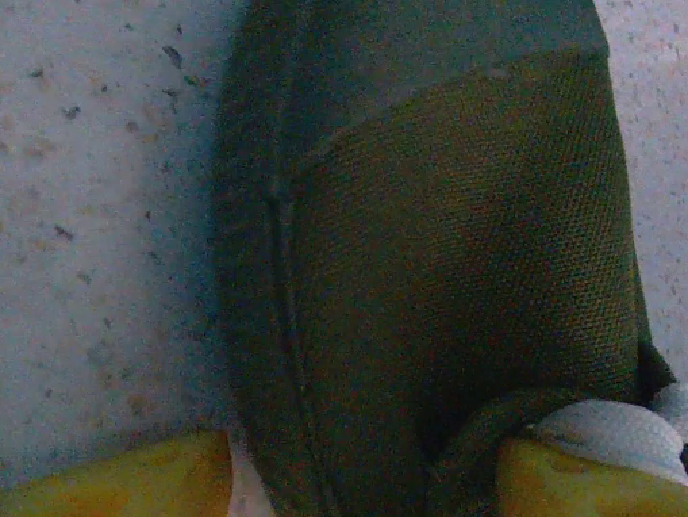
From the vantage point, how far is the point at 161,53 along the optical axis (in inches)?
3.65

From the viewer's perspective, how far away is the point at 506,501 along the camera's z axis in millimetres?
87

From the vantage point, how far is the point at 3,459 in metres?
0.080

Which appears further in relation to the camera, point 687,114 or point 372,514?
point 687,114

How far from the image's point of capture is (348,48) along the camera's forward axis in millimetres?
74

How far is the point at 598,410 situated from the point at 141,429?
0.078 m

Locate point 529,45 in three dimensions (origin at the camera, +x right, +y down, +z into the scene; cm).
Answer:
(3.3, -3.8, 9.3)

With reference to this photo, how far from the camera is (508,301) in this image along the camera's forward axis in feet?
0.315

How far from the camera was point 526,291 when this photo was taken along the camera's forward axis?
0.096 meters

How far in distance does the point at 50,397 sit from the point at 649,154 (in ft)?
0.687

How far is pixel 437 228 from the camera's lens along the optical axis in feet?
0.304

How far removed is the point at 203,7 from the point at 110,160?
3.3 cm

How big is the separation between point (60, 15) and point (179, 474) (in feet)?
0.238

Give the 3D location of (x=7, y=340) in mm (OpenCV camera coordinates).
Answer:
(-51, 12, 80)

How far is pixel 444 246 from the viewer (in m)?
0.093

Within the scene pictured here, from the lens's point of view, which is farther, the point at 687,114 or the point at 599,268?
the point at 687,114

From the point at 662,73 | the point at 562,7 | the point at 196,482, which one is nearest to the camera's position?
the point at 196,482

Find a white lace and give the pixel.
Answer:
(621, 428)

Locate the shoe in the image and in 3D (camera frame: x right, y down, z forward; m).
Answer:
[453, 259], at (0.020, 0.000, 0.094)
